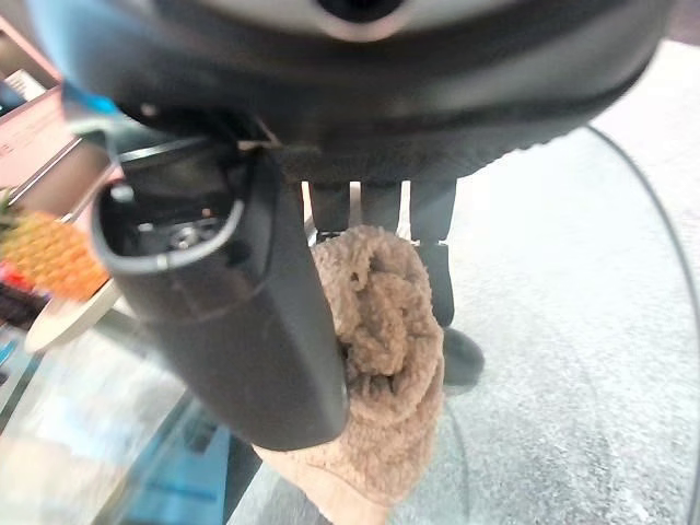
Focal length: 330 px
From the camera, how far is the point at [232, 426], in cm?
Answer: 7.3 cm.
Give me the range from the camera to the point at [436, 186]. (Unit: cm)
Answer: 9.3 cm.
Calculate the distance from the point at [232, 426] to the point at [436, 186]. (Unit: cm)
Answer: 8.0 cm.
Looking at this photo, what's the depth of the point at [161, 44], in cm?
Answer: 4.2 cm.
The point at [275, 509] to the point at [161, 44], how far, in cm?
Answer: 64.8 cm.
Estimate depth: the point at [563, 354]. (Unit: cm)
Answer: 45.9 cm.
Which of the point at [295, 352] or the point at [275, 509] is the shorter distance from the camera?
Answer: The point at [295, 352].
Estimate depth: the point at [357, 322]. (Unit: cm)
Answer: 7.6 cm.
